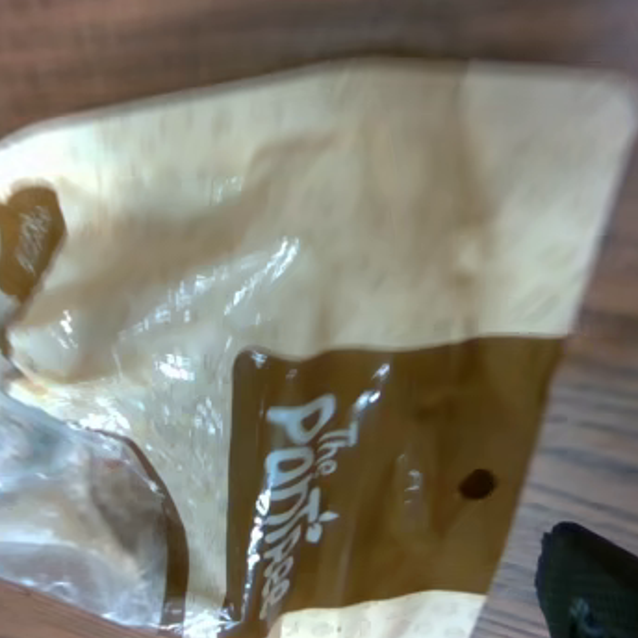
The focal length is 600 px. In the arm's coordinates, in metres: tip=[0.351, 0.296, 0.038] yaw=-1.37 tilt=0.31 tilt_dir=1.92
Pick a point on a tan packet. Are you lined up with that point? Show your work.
Tan packet: pixel (297, 319)
Where the gripper would land: (325, 401)
Error right in the image ≈ -0.001 m
Error up in the image ≈ 0.029 m
Image right, in the arm's axes = (cos(yaw), sin(yaw)) = (cos(-1.37), sin(-1.37)) = (0.199, -0.980)
Image up, in the arm's axes = (-sin(yaw), cos(yaw)) = (0.980, 0.199)
Move = error right * image right + error up * image up = -0.001 * (0.199, -0.980) + 0.029 * (0.980, 0.199) = (0.028, 0.007) m
Target = tip + move = (0.351, 0.296) + (0.028, 0.007) = (0.379, 0.303) m
Length of the move = sqrt(0.028^2 + 0.007^2) = 0.029 m
Lined up (within 0.02 m)? 0.029 >= 0.02, so no
